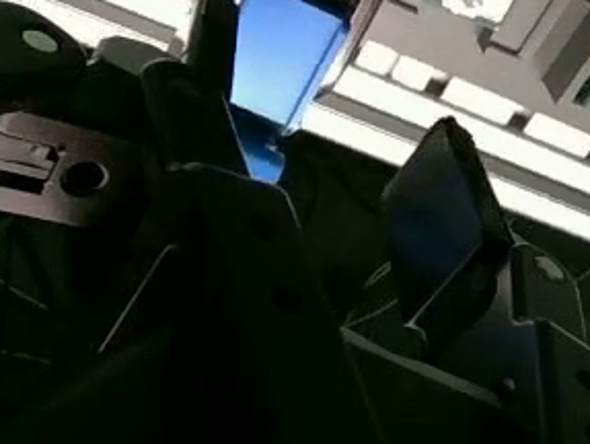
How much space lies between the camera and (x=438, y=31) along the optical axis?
12.33 inches

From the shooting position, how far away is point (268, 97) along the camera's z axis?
0.537 ft

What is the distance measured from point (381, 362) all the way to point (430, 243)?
0.048 metres

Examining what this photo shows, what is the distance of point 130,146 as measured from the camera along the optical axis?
0.346 ft

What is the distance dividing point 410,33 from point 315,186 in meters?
1.063

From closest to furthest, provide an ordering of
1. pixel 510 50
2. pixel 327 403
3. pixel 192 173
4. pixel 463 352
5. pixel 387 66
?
1. pixel 327 403
2. pixel 192 173
3. pixel 463 352
4. pixel 510 50
5. pixel 387 66

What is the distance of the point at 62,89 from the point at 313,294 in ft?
0.145

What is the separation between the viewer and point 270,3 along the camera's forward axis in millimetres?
151

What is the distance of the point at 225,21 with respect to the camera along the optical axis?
0.135 metres

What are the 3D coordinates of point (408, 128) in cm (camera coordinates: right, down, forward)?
(4.9, -4.1, 35.3)

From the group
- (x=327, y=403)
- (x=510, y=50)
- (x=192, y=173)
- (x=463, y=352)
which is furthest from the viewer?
(x=510, y=50)

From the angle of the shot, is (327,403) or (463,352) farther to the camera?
(463,352)

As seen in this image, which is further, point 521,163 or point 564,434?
point 521,163

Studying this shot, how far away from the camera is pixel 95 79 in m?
0.109

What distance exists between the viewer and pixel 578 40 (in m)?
0.305

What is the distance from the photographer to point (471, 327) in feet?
0.388

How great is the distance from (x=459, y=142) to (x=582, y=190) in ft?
0.819

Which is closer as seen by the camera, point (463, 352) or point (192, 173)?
point (192, 173)

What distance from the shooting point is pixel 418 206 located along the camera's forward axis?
0.477 ft

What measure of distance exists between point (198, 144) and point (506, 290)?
0.049 meters

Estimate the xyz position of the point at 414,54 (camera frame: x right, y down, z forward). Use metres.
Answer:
(0.047, -0.067, 0.322)

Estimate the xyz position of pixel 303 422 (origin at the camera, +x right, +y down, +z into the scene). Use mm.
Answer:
(1, 17, 71)
